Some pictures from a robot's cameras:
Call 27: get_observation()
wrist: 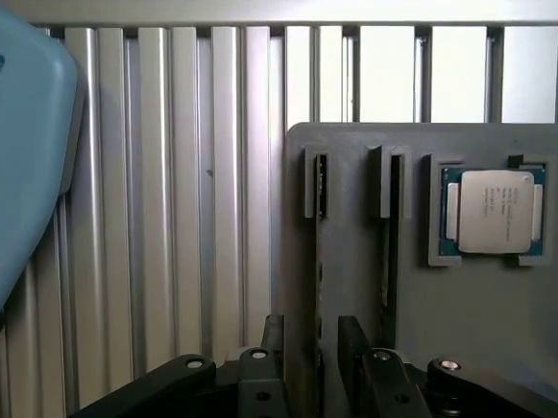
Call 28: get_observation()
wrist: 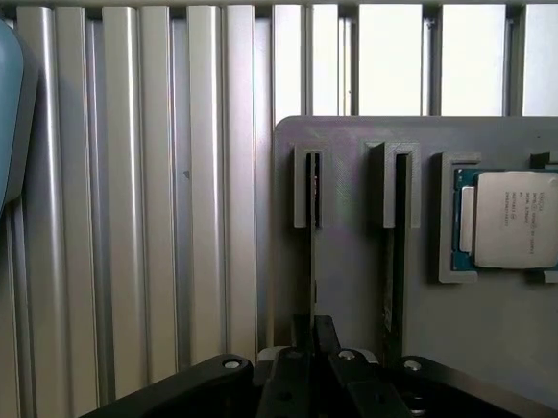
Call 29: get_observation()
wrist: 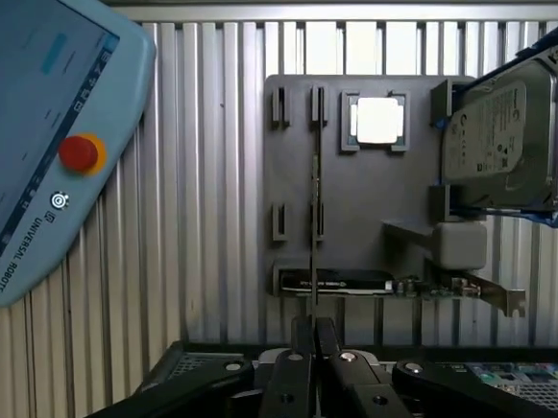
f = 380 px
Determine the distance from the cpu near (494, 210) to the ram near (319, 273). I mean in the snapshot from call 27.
9.5 centimeters
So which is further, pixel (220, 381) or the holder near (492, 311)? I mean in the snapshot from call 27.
the holder near (492, 311)
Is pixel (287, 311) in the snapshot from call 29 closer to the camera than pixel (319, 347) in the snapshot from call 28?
no
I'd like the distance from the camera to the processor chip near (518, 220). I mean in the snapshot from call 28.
16.1 centimeters
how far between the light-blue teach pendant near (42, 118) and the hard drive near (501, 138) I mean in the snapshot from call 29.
38.6 centimeters
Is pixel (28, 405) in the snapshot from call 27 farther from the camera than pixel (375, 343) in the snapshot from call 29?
no
